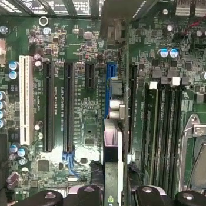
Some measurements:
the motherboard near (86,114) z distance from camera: 236 mm
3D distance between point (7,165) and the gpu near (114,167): 148 mm
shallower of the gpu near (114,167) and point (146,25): The gpu near (114,167)
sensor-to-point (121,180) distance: 131 mm
